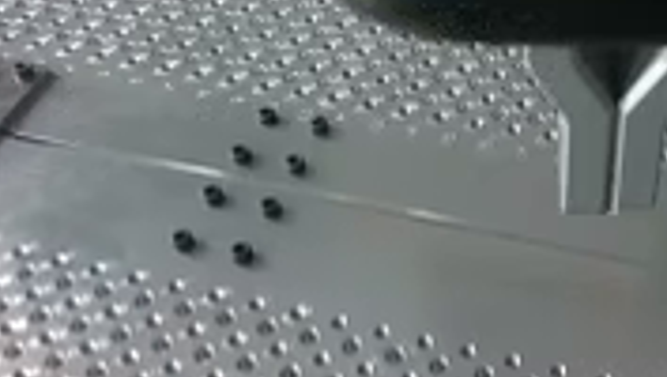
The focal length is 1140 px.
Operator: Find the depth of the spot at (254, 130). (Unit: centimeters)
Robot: 61.1 cm
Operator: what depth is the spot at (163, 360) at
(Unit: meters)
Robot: 0.515 m
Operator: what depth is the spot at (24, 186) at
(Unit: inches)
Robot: 23.7 in
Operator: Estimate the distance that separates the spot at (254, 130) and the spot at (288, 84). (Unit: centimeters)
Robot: 3.7 cm
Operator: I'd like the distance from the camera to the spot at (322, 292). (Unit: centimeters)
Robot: 52.9 cm
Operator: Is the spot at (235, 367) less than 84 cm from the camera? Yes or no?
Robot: yes
